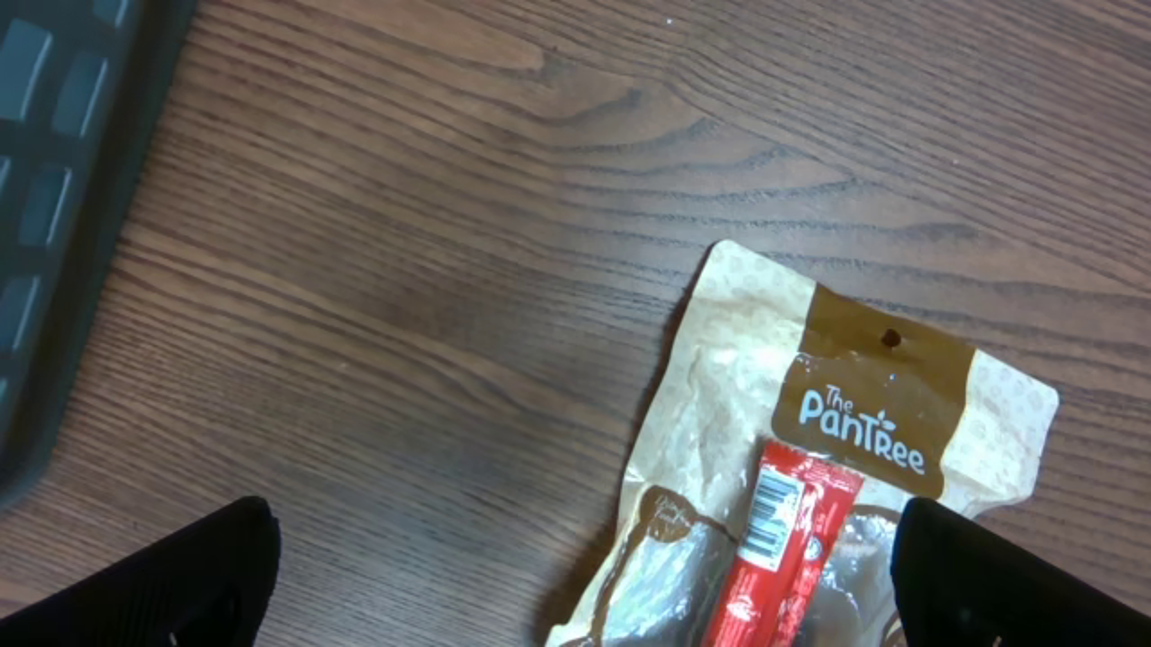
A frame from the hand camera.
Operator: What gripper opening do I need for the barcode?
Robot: Somewhere near 16 mm.
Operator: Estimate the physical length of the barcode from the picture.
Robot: About 33 mm.
